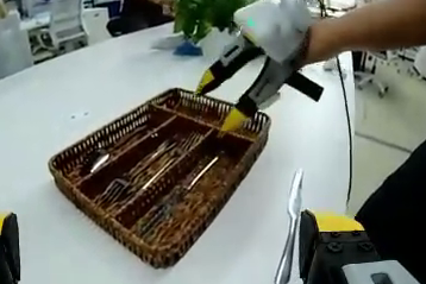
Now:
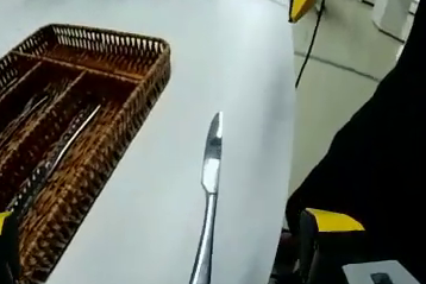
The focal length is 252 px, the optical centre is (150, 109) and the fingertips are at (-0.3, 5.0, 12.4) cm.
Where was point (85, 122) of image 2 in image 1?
[209, 164]
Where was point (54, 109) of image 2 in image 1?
[191, 151]
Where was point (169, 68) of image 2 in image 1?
[267, 135]
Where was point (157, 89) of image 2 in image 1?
[260, 149]
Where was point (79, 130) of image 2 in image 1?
[205, 168]
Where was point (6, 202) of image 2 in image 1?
[148, 208]
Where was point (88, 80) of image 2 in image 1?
[214, 135]
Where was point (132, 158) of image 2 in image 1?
[241, 193]
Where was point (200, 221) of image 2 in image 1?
[286, 233]
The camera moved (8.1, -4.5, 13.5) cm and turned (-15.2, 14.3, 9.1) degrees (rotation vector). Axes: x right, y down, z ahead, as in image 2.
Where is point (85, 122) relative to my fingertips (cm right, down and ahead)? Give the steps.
Match in image 1: (209, 164)
Lens distortion: too large to triangulate
Estimated depth ≈ 30.5 cm
Right of the camera ≈ -8.1 cm
Down from the camera ≈ 1.6 cm
From the fingertips = (right, down, depth) - fingertips = (-8.1, 1.6, 30.5) - (-0.3, 5.0, 12.4) = (-7.8, -3.4, 18.1) cm
If I closed now, would that point be between the fingertips? no
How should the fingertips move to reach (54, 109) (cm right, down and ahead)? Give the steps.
Match in image 1: (191, 151)
Lens distortion: too large to triangulate
Estimated depth ≈ 28.0 cm
Right of the camera ≈ -11.3 cm
Down from the camera ≈ 0.0 cm
From the fingertips = (right, down, depth) - fingertips = (-11.3, 0.0, 28.0) - (-0.3, 5.0, 12.4) = (-11.0, -5.0, 15.6) cm
If I closed now, would that point be between the fingertips? no
